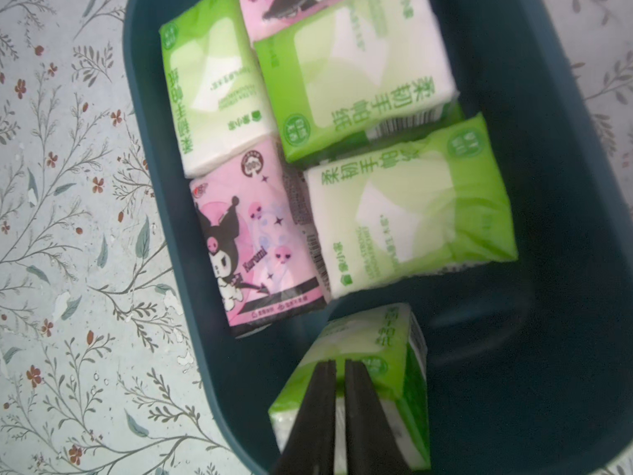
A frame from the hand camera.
What's the z-distance of the green-and-white pack seen at (357,74) from the camera? Roughly is fine.
Answer:
Depth: 11 cm.
What's your best estimate of how long the green pack seen at (413,209) is? Roughly is fine.
Answer:
Around 7 cm long.
How far into the scene is the pink pack seen at (250,197), counting from the camera? Roughly is fine.
Answer:
Somewhere near 12 cm.
